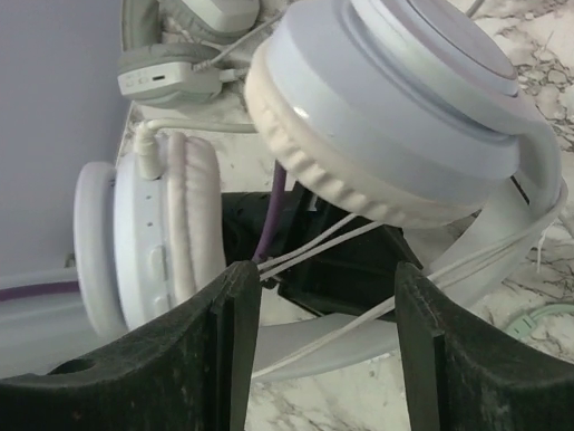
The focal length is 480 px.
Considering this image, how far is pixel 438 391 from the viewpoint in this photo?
0.269 feet

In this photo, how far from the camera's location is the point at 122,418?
63 mm

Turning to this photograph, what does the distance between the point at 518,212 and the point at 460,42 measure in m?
0.09

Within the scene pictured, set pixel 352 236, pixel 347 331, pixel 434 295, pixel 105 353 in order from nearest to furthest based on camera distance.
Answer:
pixel 105 353 < pixel 434 295 < pixel 347 331 < pixel 352 236

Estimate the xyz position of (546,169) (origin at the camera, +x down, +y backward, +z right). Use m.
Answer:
(-0.016, -0.155, 0.088)

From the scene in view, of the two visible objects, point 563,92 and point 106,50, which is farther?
point 106,50

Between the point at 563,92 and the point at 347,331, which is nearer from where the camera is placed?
the point at 347,331

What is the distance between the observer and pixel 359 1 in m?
0.12

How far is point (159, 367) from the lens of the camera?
7.6 centimetres

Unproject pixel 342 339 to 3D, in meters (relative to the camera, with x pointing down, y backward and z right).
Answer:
(0.062, -0.240, 0.028)

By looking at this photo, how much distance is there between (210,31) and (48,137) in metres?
0.33

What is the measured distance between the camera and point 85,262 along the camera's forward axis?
16.3cm

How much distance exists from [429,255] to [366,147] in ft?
0.87

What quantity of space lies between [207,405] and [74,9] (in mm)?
644

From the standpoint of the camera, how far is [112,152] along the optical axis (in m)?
0.73

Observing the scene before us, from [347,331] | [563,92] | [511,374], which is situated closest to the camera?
[511,374]

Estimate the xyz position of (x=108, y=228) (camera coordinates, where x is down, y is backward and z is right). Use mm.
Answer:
(4, -167, -58)

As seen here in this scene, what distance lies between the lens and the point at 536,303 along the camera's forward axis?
1.016 ft

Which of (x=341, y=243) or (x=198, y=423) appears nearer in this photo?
(x=198, y=423)

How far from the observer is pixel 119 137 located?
72.3 cm

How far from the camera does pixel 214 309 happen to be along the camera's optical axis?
0.10 metres

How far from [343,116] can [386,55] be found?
1.9 centimetres

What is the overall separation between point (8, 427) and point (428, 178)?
97 millimetres
